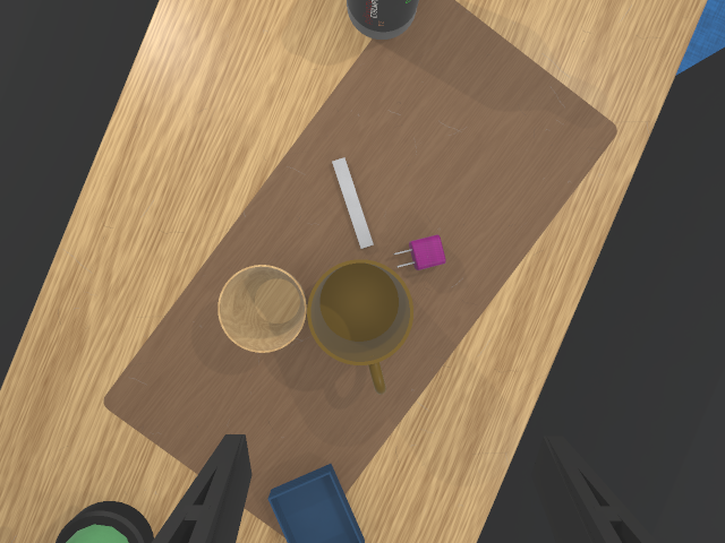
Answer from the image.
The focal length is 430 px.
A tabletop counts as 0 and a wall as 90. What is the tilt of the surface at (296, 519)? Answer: Roughly 0°.
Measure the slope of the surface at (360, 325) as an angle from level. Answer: Roughly 0°.
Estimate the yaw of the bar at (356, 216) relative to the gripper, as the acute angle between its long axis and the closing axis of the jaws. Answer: Roughly 71°.
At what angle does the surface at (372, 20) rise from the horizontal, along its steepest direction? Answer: Roughly 90°.
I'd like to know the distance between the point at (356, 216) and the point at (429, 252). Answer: Roughly 81 millimeters.
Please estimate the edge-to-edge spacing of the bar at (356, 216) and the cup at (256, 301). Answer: Roughly 71 millimeters.
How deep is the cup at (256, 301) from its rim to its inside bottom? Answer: Roughly 71 millimeters.
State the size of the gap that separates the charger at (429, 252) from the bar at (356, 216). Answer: Roughly 22 millimeters.
